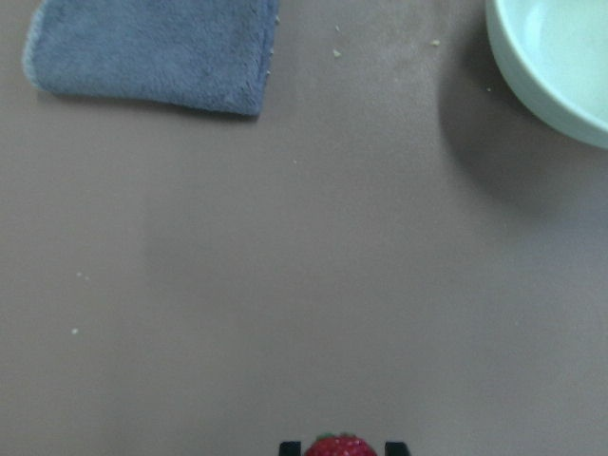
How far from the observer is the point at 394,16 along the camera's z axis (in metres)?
0.23

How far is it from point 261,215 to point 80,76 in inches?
4.58

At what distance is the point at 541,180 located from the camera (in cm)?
21.5

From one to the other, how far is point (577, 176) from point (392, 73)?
104 mm

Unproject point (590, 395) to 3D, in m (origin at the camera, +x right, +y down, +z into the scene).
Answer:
(0.134, 0.080, 0.205)

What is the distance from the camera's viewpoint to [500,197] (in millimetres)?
216

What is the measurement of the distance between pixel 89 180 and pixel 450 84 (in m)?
0.20

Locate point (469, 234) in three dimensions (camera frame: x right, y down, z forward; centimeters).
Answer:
(8.1, 0.4, 21.6)

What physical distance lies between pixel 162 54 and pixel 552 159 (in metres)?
0.20

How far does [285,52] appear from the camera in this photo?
0.23 m

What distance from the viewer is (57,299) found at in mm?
230

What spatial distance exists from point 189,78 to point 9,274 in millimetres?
142

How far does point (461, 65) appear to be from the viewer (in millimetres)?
222

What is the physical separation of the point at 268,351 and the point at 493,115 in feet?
0.53

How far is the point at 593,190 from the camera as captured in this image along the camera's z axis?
213mm

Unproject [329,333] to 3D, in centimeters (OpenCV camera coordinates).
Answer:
(1.2, 5.3, 21.7)

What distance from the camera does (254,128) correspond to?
0.751 ft

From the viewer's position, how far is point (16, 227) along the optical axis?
235 mm
